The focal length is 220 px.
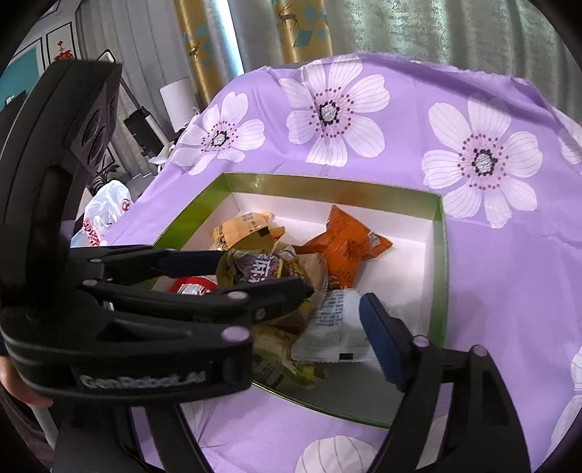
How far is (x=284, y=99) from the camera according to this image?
396mm

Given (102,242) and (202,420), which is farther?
(102,242)

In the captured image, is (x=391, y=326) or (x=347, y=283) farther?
(x=347, y=283)

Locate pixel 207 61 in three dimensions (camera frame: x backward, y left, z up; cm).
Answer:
(-77.0, 40.9, 84.9)

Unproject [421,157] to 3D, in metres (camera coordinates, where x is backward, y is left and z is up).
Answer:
(-0.314, -0.217, 0.135)

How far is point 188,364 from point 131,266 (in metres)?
0.088

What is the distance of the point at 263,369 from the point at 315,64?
1.559 ft

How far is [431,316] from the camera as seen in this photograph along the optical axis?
135mm

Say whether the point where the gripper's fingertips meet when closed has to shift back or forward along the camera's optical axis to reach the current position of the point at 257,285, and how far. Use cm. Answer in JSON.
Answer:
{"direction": "back", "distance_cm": 3.9}

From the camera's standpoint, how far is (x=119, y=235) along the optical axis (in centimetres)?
35.3

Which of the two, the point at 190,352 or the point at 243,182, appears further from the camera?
the point at 243,182

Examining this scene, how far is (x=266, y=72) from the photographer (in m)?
0.416

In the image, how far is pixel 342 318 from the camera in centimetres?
14.2

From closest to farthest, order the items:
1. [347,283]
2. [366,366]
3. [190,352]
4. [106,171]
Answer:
1. [190,352]
2. [366,366]
3. [347,283]
4. [106,171]

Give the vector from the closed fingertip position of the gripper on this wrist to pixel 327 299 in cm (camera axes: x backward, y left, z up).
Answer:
(-3.1, -2.5, -0.9)

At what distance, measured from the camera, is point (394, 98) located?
30.1cm

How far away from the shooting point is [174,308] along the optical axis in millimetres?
66

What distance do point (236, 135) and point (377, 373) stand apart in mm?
542

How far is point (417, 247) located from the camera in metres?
0.224

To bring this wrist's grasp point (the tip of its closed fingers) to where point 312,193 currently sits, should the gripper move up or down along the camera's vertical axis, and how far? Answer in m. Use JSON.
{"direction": "up", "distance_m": 0.086}

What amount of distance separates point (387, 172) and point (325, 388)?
0.338 m

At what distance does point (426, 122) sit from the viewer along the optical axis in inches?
11.33

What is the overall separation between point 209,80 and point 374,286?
3.770 ft

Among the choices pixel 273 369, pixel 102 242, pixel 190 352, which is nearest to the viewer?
pixel 190 352

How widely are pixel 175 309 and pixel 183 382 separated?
1.06 inches

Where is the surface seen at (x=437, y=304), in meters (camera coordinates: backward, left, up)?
(-0.130, -0.103, -0.048)

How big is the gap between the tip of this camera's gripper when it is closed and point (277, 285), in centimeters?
3.6
